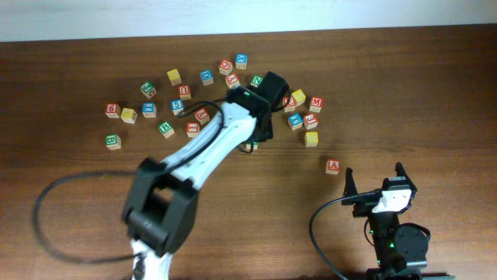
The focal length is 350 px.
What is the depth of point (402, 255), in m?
0.599
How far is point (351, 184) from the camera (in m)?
0.728
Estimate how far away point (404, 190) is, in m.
0.728
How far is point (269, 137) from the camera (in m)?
0.809
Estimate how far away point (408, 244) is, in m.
0.597
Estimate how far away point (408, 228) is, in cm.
61.0
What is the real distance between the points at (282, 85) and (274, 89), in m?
0.031
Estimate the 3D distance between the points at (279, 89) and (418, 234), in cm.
36.5
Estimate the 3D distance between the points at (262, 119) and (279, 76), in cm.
11.7
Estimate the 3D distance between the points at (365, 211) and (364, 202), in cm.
3.0
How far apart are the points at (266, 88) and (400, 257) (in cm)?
38.9
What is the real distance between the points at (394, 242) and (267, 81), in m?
0.372
